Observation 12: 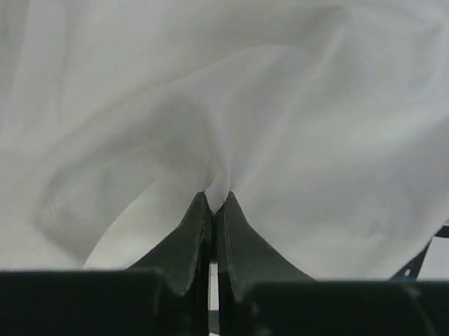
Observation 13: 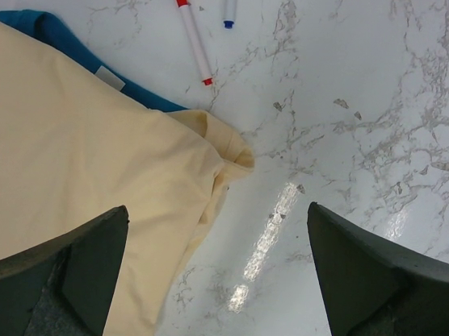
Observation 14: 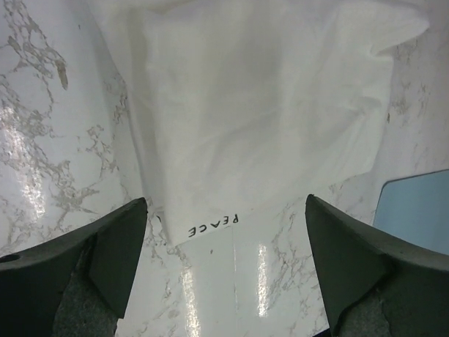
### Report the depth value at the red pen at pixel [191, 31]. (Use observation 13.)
11.2 in

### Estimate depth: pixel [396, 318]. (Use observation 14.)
2.7 in

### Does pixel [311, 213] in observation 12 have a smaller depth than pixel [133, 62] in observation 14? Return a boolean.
true

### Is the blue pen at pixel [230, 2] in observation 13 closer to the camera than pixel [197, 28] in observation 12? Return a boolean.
false

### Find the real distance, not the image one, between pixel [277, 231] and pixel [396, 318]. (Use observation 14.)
11.6 in

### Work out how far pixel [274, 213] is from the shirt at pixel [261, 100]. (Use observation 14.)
6.3 in

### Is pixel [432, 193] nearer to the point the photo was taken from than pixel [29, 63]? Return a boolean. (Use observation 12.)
false

